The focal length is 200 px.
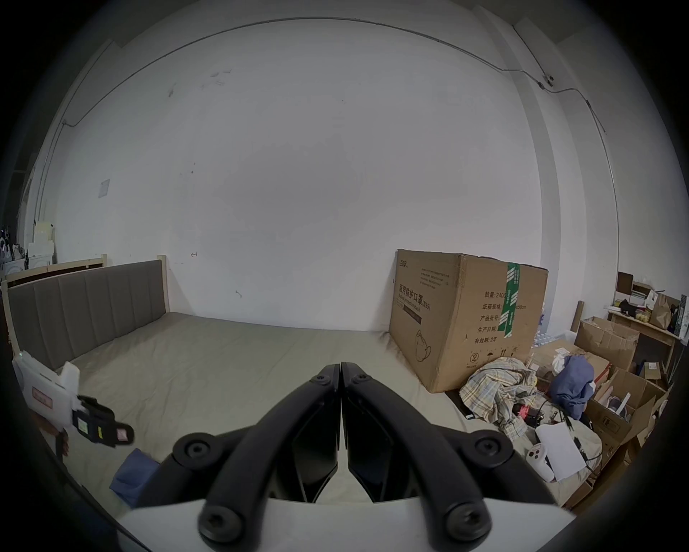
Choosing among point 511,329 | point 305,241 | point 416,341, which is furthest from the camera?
point 305,241

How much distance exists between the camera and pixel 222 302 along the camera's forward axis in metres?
1.12

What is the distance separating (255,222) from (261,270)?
0.921 feet

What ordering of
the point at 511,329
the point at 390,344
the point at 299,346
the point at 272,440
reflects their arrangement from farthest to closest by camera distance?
the point at 390,344 → the point at 299,346 → the point at 511,329 → the point at 272,440

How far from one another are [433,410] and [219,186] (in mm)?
1519

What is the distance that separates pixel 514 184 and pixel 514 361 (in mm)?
1359

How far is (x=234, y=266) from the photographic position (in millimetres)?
1099

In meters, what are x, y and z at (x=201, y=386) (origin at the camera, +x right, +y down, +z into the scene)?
(-0.478, 0.366, 0.510)

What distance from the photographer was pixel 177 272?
1067 mm

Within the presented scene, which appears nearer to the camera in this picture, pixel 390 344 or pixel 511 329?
pixel 511 329

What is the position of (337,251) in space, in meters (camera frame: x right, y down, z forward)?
(-0.038, -0.140, 1.136)

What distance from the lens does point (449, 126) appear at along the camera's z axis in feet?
3.42

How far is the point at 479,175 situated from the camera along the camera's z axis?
43.55 inches

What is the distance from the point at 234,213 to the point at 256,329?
683 millimetres

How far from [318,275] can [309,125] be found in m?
0.92

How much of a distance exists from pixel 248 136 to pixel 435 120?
1.24 meters

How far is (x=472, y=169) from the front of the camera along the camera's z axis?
109.8 cm

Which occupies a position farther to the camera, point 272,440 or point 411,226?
point 411,226

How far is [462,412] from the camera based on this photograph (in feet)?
1.61

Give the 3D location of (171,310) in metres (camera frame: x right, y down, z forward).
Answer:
(-1.224, 0.240, 1.094)

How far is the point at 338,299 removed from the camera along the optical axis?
1175mm

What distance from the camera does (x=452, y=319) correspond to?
581 millimetres

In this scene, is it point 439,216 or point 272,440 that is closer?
point 272,440
